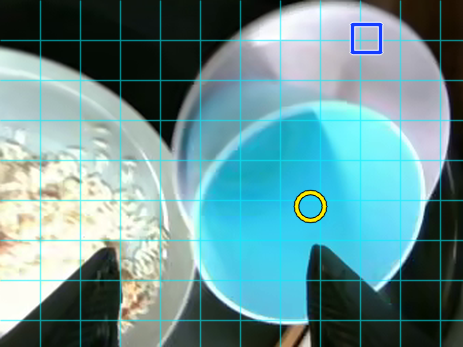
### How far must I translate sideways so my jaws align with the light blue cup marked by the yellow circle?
4.0 cm to the right

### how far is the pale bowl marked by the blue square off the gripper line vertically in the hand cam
2.0 cm up

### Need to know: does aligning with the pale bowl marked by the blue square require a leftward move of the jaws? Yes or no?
No

